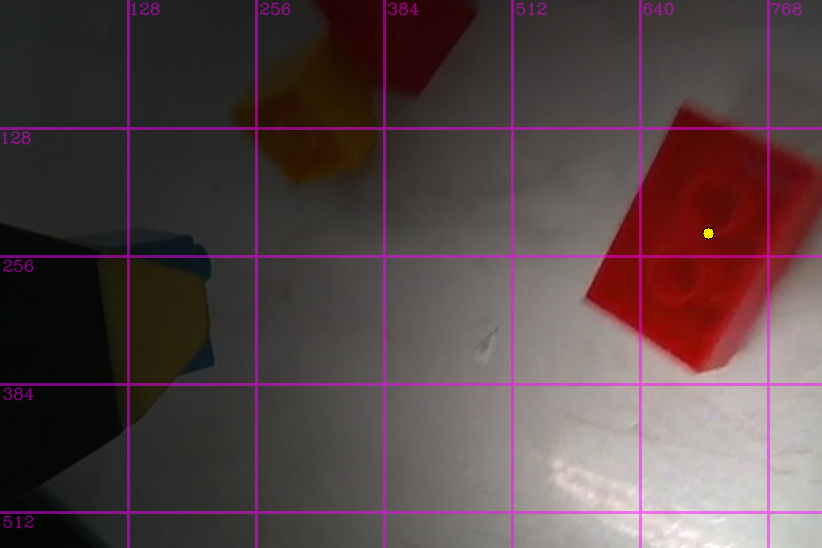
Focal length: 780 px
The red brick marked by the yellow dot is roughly 3.5 centimeters across.
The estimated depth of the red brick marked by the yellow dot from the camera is 16.1 centimeters.
